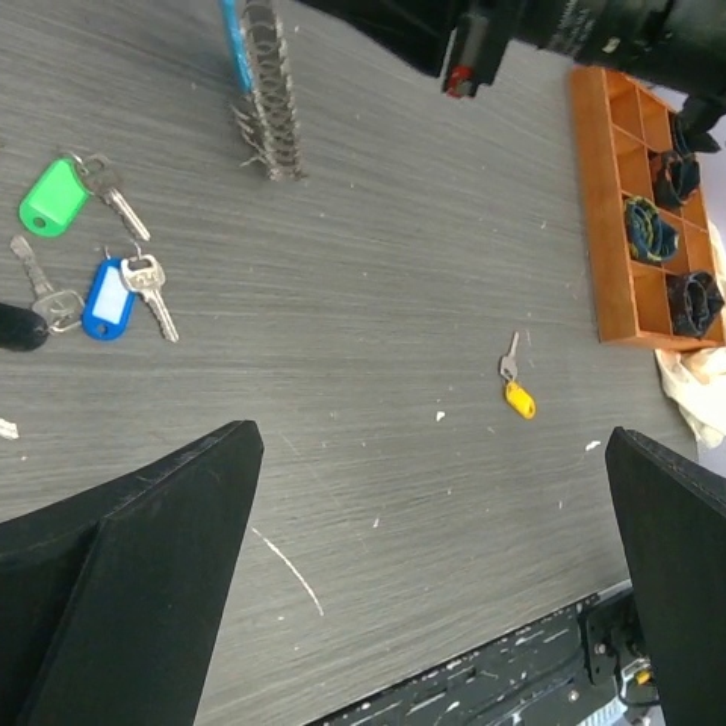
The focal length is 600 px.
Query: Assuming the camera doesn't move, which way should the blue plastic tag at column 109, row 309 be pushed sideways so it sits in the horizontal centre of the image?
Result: right
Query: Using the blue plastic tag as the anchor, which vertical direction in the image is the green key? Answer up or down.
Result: up
